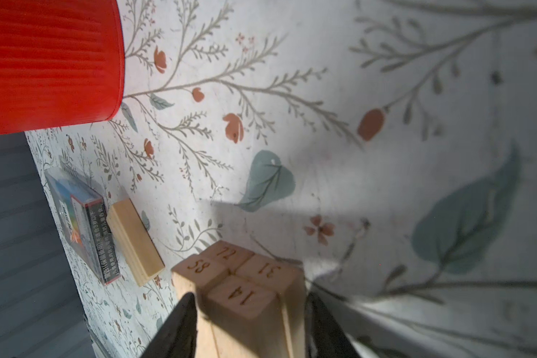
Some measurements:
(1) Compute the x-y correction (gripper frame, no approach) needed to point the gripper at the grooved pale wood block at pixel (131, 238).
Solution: left 86 millimeters; down 37 millimeters
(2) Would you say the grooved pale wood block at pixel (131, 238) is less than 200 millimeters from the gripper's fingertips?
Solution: yes
